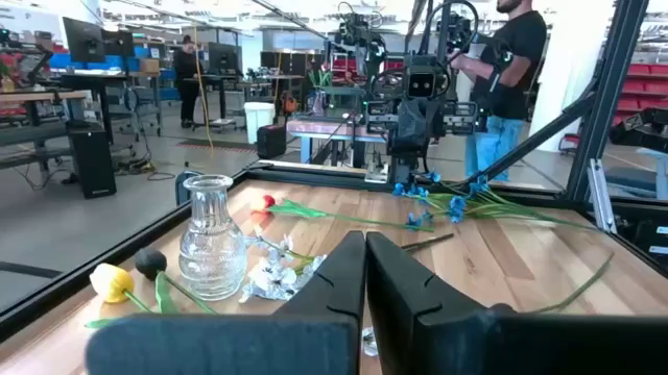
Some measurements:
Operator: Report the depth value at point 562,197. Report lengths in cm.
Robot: around 70.9 centimetres
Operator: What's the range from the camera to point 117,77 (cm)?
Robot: around 389.4 centimetres
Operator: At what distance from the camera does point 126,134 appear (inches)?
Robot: around 193.2 inches
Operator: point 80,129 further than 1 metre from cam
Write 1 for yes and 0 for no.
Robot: 1
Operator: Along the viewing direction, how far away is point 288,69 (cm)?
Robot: around 503.1 centimetres
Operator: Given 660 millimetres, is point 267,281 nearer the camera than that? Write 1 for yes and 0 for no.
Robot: 1
